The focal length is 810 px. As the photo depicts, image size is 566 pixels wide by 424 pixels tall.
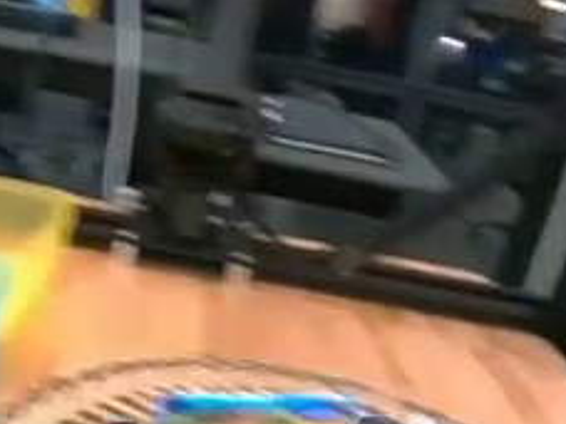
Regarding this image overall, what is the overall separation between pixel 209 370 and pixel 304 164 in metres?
0.611

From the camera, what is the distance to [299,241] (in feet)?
2.853

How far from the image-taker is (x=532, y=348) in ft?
2.520

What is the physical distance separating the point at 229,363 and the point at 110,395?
103mm

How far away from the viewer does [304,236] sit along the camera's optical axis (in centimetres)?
90.3

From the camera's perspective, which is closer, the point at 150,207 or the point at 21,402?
the point at 21,402

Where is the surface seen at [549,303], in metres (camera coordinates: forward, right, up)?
(0.815, 0.252, -0.091)

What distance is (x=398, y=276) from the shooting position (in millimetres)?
833

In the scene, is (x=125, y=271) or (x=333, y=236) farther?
(x=333, y=236)

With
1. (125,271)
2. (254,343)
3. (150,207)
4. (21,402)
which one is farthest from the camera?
(150,207)

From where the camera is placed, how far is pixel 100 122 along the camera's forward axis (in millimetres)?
1073

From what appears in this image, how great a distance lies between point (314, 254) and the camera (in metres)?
0.835

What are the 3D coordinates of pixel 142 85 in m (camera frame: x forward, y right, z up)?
(1.049, -0.183, 0.162)

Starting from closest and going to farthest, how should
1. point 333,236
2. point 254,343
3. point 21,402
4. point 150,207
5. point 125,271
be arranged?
point 21,402
point 254,343
point 125,271
point 150,207
point 333,236

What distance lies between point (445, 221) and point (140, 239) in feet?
0.934

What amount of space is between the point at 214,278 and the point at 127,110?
15.31 inches

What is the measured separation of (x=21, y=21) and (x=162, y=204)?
561 mm

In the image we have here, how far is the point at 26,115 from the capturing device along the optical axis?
1090 millimetres

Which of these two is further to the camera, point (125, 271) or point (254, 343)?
point (125, 271)

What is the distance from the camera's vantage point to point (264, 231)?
846 mm

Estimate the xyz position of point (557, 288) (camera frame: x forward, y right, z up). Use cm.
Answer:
(80.9, 25.6, -7.6)

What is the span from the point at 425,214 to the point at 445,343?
0.430ft

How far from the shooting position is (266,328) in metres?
0.656
